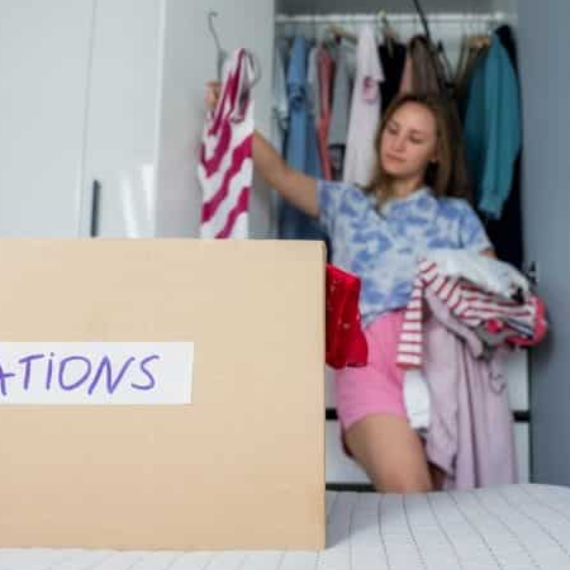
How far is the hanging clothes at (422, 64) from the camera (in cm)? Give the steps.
Endpoints: (421, 34), (421, 93)
Actual size: about 18.2 cm
Size in the image = 93 - 34 = 59 px
Focal length: about 830 px
Distance = focal length * actual size / size in the image = 830 * 18.2 / 59 = 256.0 cm
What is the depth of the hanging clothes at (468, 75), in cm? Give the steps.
Endpoints: (487, 34), (459, 116)
Actual size: about 27.5 cm
Size in the image = sqrt((487 - 459)^2 + (116 - 34)^2) = 87 px
Distance = focal length * actual size / size in the image = 830 * 27.5 / 87 = 262.4 cm
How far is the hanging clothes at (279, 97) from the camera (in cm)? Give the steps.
Endpoints: (280, 39), (280, 153)
Actual size: about 36.6 cm
Size in the image = 153 - 39 = 114 px
Distance = focal length * actual size / size in the image = 830 * 36.6 / 114 = 266.5 cm
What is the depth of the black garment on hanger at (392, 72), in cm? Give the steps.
Endpoints: (385, 37), (385, 110)
Actual size: about 23.2 cm
Size in the image = 110 - 37 = 73 px
Distance = focal length * actual size / size in the image = 830 * 23.2 / 73 = 263.8 cm
